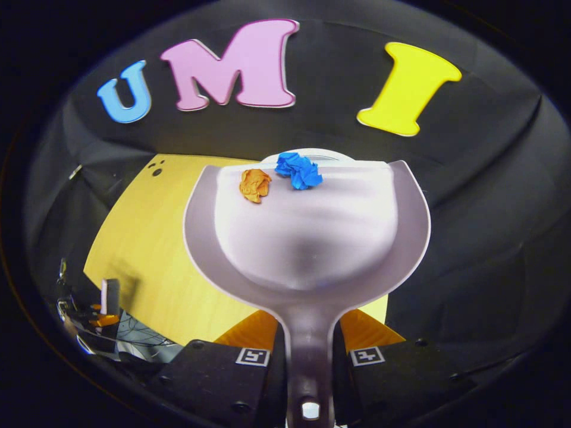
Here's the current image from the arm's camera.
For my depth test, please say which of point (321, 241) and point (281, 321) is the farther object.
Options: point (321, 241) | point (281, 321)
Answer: point (321, 241)
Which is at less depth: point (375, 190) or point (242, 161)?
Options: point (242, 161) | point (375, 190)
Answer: point (375, 190)
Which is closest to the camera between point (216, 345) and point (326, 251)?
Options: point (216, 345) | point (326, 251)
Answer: point (216, 345)
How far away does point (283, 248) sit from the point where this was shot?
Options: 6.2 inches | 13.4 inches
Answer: 6.2 inches
